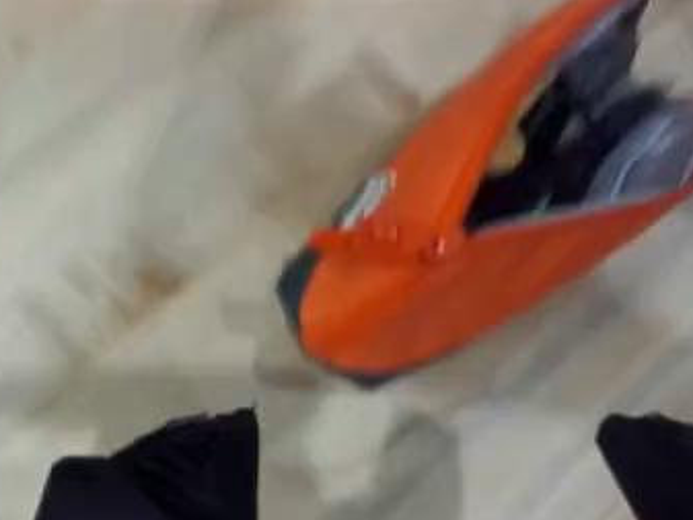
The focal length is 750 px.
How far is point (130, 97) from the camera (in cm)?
39.0
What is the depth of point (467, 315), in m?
0.349
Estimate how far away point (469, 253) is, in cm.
31.2
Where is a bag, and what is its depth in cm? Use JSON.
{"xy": [471, 241], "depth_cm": 30.8}
